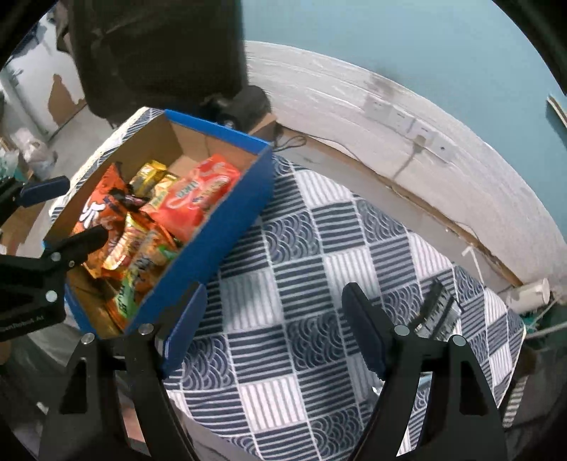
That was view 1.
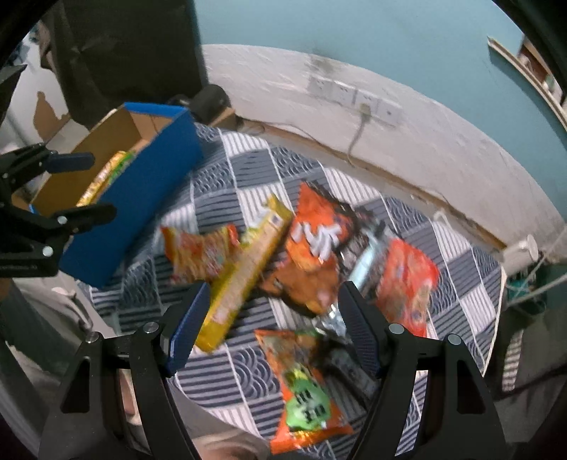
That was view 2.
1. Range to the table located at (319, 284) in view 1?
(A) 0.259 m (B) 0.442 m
(A) 0.259 m
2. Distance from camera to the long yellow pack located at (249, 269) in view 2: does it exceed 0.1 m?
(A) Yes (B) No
(A) Yes
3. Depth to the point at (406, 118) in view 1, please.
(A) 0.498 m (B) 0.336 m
(A) 0.498 m
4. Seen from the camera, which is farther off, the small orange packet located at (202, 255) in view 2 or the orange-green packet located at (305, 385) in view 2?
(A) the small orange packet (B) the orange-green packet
(A) the small orange packet
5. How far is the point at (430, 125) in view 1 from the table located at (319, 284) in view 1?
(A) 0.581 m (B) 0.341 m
(A) 0.581 m
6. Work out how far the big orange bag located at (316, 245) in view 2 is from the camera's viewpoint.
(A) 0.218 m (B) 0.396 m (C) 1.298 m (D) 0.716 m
(A) 0.218 m
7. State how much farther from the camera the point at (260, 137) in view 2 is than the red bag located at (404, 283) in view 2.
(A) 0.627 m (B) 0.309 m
(A) 0.627 m
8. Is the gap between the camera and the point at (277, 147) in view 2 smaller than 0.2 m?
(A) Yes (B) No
(B) No
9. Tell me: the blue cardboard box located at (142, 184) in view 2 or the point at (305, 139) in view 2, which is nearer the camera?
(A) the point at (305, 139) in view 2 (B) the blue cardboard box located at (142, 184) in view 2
(B) the blue cardboard box located at (142, 184) in view 2
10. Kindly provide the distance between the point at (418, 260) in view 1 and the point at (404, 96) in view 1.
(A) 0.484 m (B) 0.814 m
(A) 0.484 m
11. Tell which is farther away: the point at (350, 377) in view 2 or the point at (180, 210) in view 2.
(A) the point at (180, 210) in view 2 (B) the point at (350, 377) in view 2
(A) the point at (180, 210) in view 2
